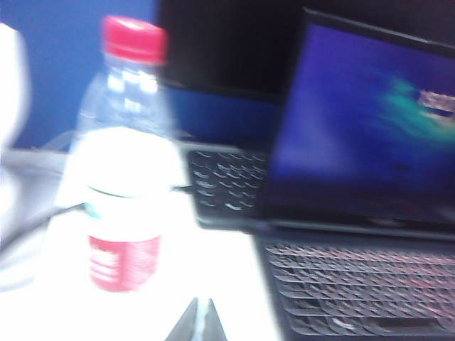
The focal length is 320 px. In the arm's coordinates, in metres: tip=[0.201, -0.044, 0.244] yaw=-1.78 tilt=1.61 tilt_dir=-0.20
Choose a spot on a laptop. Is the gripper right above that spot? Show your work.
Laptop: pixel (355, 285)
Spot straight below the gripper: below the image
Gap right in the image ~ 0.168 m
Gap up in the image ~ 0.183 m
Image right, in the arm's axes = (cos(yaw), sin(yaw)) = (cos(-1.78), sin(-1.78)) = (-0.208, -0.978)
Image up, in the arm's axes = (-sin(yaw), cos(yaw)) = (0.978, -0.208)
Move = gap right * image right + gap up * image up = 0.168 * (-0.208, -0.978) + 0.183 * (0.978, -0.208) = (0.144, -0.202) m
Goal = tip + move = (0.201, -0.044) + (0.144, -0.202) = (0.345, -0.246) m
Distance to move = sqrt(0.144**2 + (-0.202)**2) = 0.248 m
Lined up (within 0.02 m)? 0.248 >= 0.02, so no
